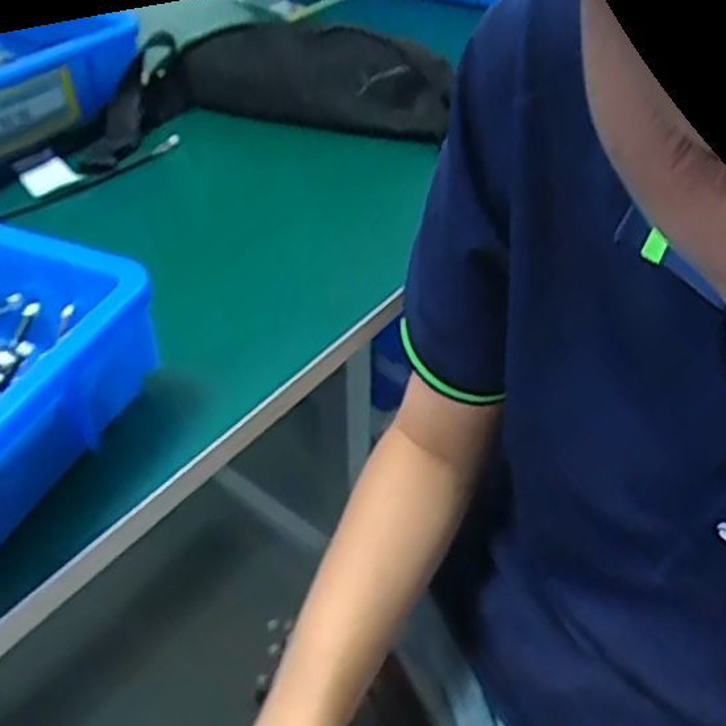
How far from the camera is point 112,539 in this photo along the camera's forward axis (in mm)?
360

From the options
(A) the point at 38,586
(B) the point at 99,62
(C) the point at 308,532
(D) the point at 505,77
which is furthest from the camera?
(C) the point at 308,532

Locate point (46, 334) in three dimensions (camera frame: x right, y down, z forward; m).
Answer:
(-0.169, -0.016, 0.400)

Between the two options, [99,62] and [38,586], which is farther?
[99,62]

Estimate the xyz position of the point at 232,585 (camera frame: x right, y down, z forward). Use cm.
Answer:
(-19.1, 32.6, 109.5)

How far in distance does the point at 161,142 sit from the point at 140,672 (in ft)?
2.363

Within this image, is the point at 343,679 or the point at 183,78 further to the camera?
the point at 183,78

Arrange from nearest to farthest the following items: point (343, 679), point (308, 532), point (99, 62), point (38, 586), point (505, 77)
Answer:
point (505, 77)
point (38, 586)
point (343, 679)
point (99, 62)
point (308, 532)

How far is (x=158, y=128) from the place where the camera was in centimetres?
66.3

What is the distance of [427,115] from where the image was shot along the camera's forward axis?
64.3cm

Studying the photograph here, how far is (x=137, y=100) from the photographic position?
0.672m

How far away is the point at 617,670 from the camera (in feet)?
1.270

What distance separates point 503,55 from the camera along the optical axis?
0.295m

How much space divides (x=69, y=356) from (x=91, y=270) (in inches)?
2.51

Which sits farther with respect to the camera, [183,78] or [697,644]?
[183,78]

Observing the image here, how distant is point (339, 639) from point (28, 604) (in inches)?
5.84

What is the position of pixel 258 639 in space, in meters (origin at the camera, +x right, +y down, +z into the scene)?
(-0.155, 0.412, 1.113)

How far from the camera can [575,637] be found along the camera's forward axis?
1.300ft

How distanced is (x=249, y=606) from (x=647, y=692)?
2.723 ft

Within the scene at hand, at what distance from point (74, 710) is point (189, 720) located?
0.559 ft

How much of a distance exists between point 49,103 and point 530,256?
1.655ft

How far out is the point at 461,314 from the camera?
0.362 meters

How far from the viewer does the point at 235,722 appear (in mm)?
1097
